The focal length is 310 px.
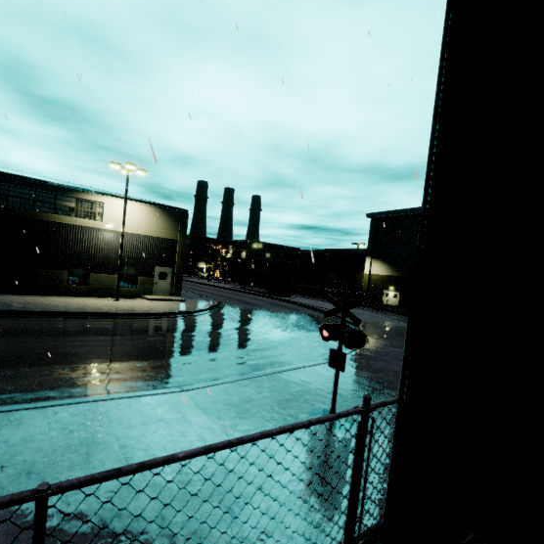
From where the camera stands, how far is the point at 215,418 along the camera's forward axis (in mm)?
6252

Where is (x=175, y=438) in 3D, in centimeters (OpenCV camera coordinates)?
(-169, 293, 531)

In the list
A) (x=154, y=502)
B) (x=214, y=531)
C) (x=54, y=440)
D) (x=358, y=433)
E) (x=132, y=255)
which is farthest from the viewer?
(x=132, y=255)

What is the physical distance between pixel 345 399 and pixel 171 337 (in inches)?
348

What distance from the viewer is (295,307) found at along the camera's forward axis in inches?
1331

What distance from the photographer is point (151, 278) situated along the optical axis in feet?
85.9

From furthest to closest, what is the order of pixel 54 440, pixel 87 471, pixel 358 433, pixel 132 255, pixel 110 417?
pixel 132 255 > pixel 110 417 > pixel 54 440 > pixel 87 471 > pixel 358 433

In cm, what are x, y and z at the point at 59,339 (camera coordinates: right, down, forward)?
(-808, 257, 1154)

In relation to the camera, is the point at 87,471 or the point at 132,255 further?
the point at 132,255

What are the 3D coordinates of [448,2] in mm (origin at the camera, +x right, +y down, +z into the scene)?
(697, -1061, 1308)

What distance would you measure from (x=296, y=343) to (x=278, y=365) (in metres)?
4.27

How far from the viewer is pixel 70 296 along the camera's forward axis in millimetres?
22833

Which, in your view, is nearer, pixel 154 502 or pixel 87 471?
pixel 154 502

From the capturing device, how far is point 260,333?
1745 centimetres

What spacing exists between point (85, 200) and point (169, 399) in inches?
859

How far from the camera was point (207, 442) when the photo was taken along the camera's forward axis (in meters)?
5.31

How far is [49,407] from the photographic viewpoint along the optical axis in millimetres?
5819

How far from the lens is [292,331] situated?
19.2 m

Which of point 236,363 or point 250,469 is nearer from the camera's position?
point 250,469

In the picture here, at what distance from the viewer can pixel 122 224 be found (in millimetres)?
23098

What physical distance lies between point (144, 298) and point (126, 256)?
145 inches

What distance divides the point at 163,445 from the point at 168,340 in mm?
8831

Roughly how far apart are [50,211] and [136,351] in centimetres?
1705
